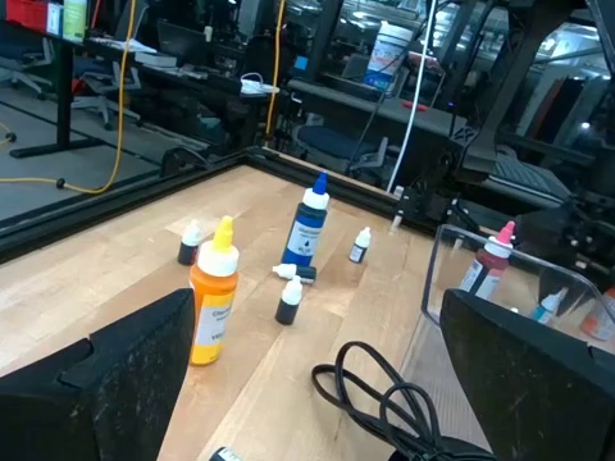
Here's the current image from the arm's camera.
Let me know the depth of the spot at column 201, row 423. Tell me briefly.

I'd estimate 27.2 centimeters.

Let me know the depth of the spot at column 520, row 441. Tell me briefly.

I'd estimate 7.7 centimeters.

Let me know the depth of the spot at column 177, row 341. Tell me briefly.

I'd estimate 9.4 centimeters.

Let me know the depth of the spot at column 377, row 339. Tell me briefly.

I'd estimate 43.0 centimeters.

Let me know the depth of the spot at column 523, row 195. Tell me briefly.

I'd estimate 101.2 centimeters.

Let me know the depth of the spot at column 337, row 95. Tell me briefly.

I'd estimate 109.1 centimeters.

